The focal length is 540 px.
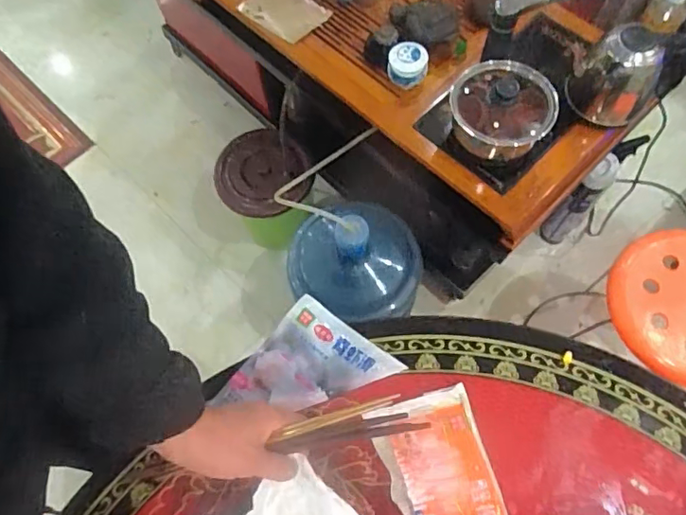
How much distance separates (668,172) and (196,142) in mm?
1259

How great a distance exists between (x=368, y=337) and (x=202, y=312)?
2.158 feet

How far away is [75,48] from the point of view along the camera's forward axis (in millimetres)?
1749

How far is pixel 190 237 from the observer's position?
1.387m

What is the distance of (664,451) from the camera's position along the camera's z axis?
556mm

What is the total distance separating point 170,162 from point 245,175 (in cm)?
42.9

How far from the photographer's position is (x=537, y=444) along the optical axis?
1.879 feet

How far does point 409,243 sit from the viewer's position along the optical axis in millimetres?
1041

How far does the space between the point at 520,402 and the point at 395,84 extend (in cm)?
59.5

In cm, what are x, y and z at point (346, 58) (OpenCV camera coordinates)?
(0.7, -37.2, 100.1)

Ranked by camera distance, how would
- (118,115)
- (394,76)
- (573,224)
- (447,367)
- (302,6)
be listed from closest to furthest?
(447,367) < (394,76) < (302,6) < (573,224) < (118,115)

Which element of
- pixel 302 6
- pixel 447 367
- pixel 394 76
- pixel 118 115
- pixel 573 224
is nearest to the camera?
pixel 447 367

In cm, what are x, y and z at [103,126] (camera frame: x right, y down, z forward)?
(-69.6, -38.1, 155.4)

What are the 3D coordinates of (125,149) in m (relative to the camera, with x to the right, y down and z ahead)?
(-0.629, -0.313, 1.545)

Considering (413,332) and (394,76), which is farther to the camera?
(394,76)

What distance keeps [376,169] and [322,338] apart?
55.0cm

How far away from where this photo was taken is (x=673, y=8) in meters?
0.872

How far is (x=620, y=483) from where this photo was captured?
21.55 inches

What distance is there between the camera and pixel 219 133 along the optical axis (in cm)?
147.9

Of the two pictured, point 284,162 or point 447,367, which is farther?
point 284,162

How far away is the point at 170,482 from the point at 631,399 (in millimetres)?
502

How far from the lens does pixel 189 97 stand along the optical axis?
5.033ft
